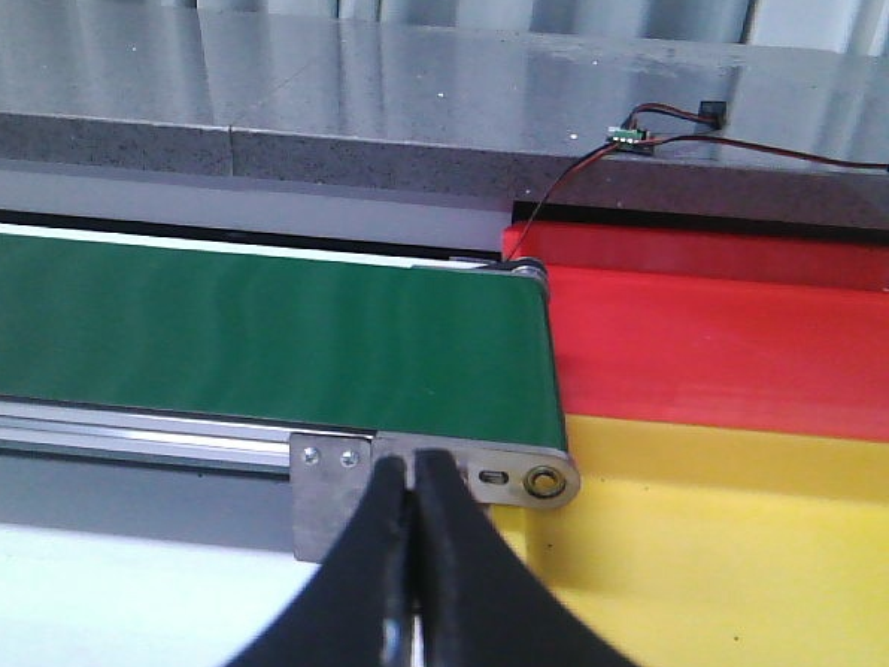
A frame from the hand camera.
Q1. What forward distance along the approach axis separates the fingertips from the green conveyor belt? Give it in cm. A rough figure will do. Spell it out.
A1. Twenty-two centimetres

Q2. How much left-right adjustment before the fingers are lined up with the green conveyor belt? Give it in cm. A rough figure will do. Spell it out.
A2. One centimetre to the right

